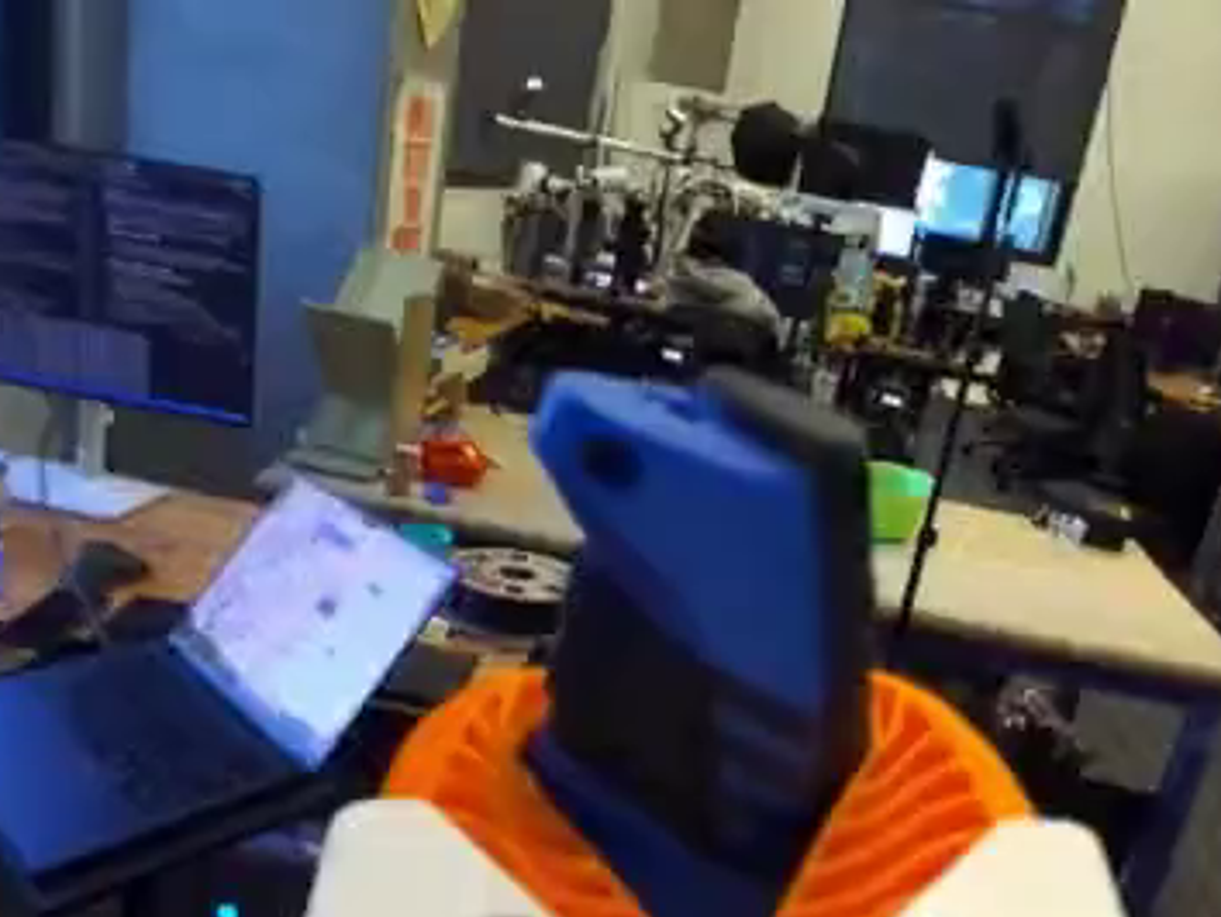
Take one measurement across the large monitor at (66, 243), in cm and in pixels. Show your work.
Real size ≈ 34.7 cm
Edges: (42, 388), (81, 154)
Size in the image = √((81 - 42)² + (388 - 154)²) = 237 px
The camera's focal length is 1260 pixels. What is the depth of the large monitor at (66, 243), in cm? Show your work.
Depth = focal length · real size / size in the image = 1260 · 34.7 / 237 = 184.5 cm
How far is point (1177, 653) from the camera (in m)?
2.325
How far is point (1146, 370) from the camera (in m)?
6.750
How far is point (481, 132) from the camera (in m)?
6.329
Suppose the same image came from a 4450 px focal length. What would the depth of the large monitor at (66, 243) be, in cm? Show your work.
Depth = focal length · real size / size in the image = 4450 · 34.7 / 237 = 651.5 cm
